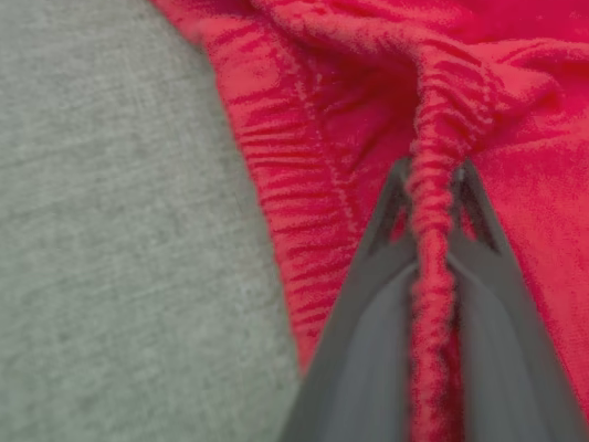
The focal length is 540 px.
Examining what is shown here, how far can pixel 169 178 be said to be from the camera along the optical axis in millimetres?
120

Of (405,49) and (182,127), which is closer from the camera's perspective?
(405,49)

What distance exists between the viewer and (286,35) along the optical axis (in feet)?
0.40

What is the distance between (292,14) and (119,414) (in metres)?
0.08

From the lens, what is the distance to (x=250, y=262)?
11.1 centimetres

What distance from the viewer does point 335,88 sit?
11.7 centimetres

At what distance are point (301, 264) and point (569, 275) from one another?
51 mm

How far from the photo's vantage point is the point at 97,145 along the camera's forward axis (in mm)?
124

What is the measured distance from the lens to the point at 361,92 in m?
0.12

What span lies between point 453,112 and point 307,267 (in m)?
0.04

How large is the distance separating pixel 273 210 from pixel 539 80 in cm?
6.3

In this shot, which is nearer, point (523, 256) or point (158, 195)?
point (523, 256)

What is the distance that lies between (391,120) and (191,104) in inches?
1.79

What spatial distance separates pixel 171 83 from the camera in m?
0.13

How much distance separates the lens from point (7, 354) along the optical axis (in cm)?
10.7

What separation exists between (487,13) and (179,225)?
0.08 meters

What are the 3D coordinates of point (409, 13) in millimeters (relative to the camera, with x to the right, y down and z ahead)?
(25, -47, 118)

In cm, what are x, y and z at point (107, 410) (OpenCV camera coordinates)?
(-2.8, 3.0, 10.2)

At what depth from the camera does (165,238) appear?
0.11 metres

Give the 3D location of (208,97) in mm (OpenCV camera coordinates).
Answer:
(-19, -28, 129)

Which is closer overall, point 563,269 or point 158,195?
point 563,269
